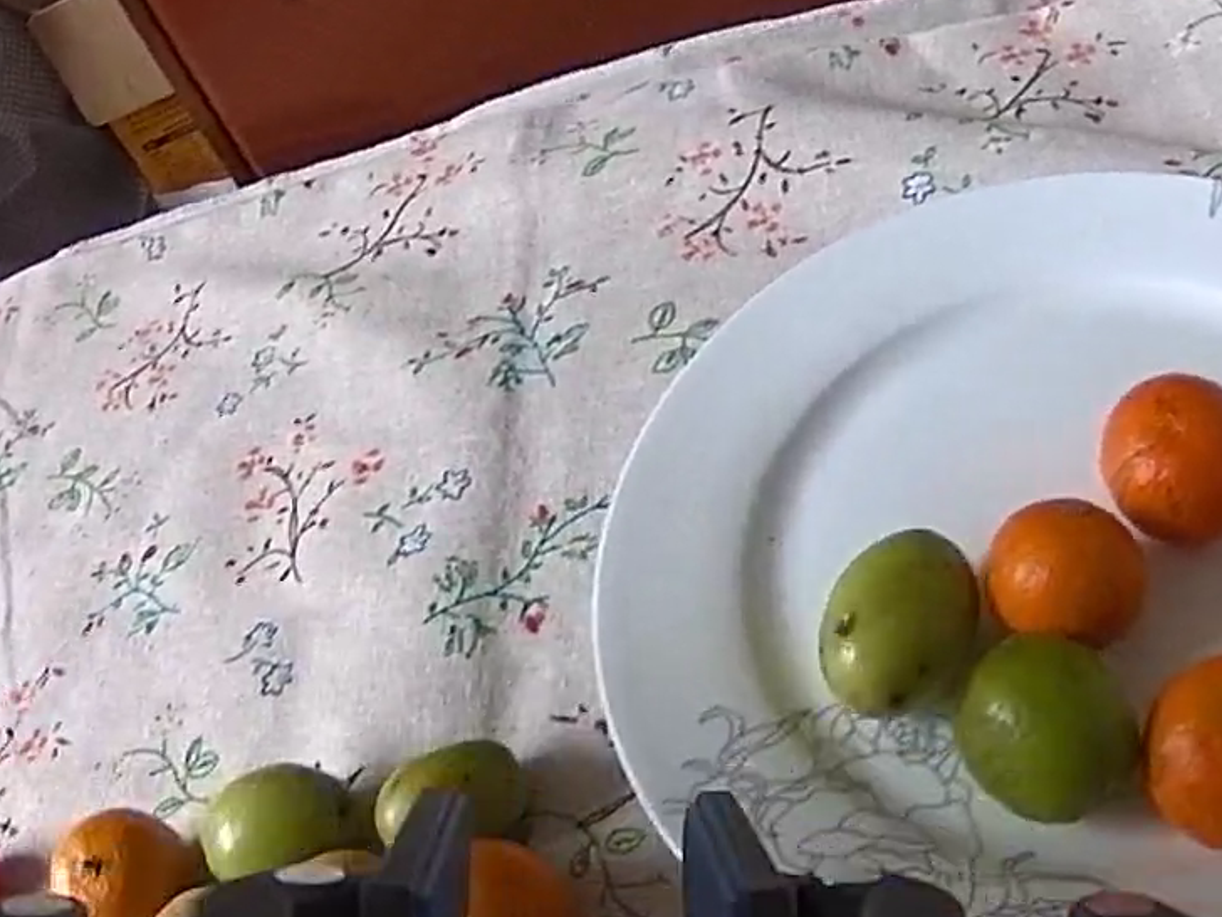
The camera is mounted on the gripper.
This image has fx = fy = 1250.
Question: Please report the distance between the lens and the green fruit at 895,644. Use meters.
Answer: The camera is 0.215 meters from the green fruit at 895,644.

Question: Would you mind estimating how wide the green fruit at 895,644 is, in meters?
Answer: Best guess: 0.029 meters.

